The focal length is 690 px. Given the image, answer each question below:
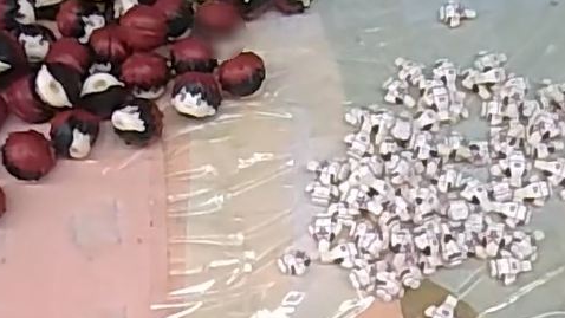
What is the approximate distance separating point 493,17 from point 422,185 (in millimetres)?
99

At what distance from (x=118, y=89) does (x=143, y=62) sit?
0.051 ft

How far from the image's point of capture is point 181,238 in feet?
0.922

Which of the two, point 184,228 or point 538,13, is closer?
point 184,228

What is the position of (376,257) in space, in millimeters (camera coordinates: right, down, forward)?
(37, 38, 270)

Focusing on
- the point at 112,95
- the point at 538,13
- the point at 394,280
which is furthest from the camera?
the point at 538,13

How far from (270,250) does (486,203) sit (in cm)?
9.1

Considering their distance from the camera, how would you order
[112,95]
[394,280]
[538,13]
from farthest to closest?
[538,13]
[112,95]
[394,280]

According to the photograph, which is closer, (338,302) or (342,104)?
(338,302)

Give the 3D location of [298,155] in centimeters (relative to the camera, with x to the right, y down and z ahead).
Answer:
(0.7, -0.2, 29.6)

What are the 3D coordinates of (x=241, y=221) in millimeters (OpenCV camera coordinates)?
(-17, 25, 284)

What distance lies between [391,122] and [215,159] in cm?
7.6

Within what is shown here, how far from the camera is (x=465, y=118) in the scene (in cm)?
30.2

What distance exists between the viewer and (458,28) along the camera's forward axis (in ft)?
1.065

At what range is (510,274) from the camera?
0.271 metres

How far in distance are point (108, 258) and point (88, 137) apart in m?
0.050

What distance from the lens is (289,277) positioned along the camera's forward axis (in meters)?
0.272

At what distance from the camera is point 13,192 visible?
29.1cm

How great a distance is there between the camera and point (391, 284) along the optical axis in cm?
26.7

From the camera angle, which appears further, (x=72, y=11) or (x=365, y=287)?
(x=72, y=11)

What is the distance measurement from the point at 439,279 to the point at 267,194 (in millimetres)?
77

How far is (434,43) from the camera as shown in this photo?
322 millimetres

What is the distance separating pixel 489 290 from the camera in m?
0.273
